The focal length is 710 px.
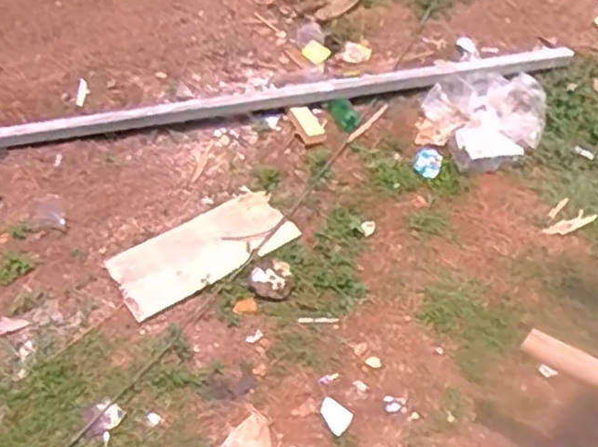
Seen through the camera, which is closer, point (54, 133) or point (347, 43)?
point (54, 133)

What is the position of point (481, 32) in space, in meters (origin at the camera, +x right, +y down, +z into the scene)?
(0.594, -0.621, 2.464)

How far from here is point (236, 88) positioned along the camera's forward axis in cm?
232.8

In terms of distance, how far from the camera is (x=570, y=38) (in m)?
2.42

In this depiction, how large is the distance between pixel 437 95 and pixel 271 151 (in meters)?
0.55

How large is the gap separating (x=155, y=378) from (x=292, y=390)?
1.077 ft

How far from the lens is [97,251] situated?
187.3cm

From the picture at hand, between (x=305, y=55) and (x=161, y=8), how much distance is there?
1.751ft

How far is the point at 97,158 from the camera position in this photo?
2057 mm

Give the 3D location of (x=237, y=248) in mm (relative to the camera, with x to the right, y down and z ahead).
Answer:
(-167, 70, 1881)

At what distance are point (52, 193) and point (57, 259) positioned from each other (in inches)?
9.30

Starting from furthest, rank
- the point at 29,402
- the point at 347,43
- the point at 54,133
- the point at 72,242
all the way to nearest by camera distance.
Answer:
the point at 347,43 > the point at 54,133 > the point at 72,242 > the point at 29,402

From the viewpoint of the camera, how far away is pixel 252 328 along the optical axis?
172.4 cm

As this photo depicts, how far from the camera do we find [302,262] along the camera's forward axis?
1848mm

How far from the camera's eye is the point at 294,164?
209.6cm

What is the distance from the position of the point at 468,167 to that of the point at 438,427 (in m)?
0.79

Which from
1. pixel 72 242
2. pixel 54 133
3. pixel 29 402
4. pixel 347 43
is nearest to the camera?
pixel 29 402

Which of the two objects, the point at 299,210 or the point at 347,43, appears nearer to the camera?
the point at 299,210

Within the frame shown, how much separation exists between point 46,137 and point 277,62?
2.596 feet

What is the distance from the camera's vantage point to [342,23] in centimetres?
253.6

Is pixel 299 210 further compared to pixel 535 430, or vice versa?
pixel 299 210

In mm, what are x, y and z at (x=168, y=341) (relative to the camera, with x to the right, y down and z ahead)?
(-325, 294, 1708)

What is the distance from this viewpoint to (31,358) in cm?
164.8
